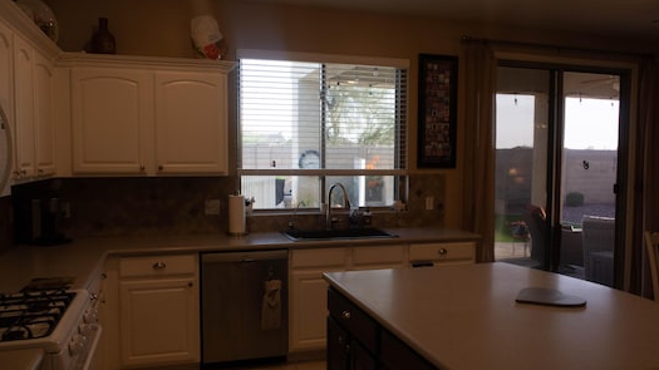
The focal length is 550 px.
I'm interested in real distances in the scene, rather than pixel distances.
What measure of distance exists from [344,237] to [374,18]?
6.01 ft

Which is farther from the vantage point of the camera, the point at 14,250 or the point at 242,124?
the point at 242,124

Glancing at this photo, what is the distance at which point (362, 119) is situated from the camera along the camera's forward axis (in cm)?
461

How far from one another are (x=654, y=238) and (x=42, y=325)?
3456 mm

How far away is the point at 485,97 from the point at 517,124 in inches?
21.7

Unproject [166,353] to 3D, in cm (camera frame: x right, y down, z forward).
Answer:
(-108, 111, 367)

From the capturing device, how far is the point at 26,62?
9.83 feet

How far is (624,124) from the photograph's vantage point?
5363 millimetres

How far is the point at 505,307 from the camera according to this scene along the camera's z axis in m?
2.10

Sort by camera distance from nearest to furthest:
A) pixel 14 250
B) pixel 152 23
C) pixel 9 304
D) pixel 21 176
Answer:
pixel 9 304 < pixel 21 176 < pixel 14 250 < pixel 152 23

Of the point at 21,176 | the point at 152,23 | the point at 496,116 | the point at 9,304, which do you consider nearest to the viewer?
the point at 9,304

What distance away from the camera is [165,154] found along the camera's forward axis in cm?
387

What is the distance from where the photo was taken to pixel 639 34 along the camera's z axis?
514 cm

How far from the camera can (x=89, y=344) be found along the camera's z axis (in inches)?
97.9

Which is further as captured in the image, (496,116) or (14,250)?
(496,116)

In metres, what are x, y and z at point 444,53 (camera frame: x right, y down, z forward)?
(1.00, -1.14, 4.77)

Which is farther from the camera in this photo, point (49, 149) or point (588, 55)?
point (588, 55)

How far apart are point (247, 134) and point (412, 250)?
1552 mm

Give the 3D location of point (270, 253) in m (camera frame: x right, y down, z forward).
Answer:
(-0.40, 0.47, 3.80)

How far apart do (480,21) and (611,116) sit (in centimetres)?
174

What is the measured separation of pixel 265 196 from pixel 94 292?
173cm

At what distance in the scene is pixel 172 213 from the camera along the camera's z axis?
13.8 feet

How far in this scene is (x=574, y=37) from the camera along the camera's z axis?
5109 mm
